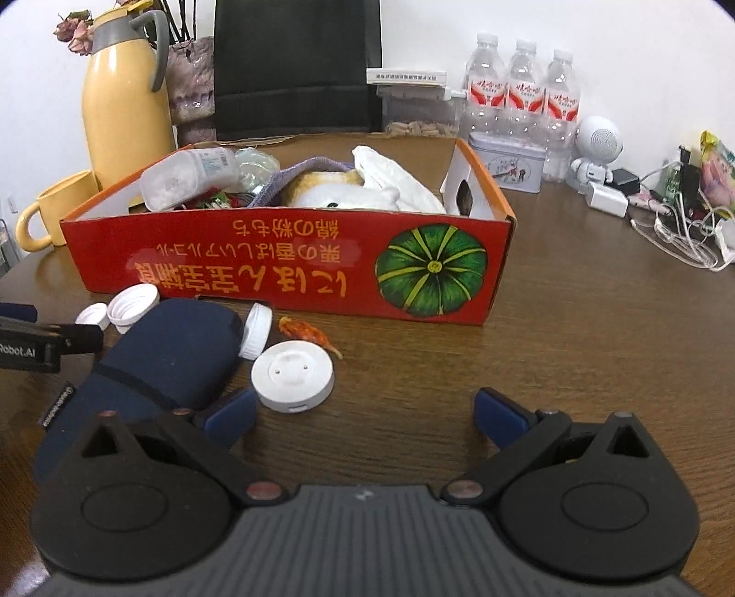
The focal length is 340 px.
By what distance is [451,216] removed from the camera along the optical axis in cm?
15.6

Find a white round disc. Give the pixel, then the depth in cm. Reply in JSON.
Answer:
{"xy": [293, 378], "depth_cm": 15.8}

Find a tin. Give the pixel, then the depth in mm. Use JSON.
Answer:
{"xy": [508, 161], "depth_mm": 393}

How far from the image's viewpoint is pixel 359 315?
0.20 meters

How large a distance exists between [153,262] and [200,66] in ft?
1.40

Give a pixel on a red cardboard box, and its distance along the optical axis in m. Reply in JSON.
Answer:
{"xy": [285, 267], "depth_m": 0.187}

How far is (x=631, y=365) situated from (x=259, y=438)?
222mm

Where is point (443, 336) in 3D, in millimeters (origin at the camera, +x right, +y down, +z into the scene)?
(44, 17, 194)

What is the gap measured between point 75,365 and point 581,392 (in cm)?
31.5

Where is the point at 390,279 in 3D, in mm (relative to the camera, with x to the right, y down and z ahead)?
(13, -15, 184)

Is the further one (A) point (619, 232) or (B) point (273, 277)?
(A) point (619, 232)

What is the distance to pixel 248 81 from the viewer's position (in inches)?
16.21

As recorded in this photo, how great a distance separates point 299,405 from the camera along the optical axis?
150mm

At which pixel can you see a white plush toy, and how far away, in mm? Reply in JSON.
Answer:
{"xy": [349, 198], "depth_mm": 194}

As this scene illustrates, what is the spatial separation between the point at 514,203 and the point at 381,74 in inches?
8.83

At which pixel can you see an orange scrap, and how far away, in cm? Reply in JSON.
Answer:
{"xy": [308, 333], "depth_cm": 18.0}

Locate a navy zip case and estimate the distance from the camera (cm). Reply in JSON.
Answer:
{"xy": [156, 363], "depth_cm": 13.4}

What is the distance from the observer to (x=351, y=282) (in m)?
0.19

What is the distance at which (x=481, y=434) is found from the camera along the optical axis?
14.3cm

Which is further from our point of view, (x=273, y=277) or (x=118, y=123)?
(x=118, y=123)

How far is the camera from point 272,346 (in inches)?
7.17

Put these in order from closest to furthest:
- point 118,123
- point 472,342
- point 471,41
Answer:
point 472,342
point 118,123
point 471,41

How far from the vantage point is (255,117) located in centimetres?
44.6
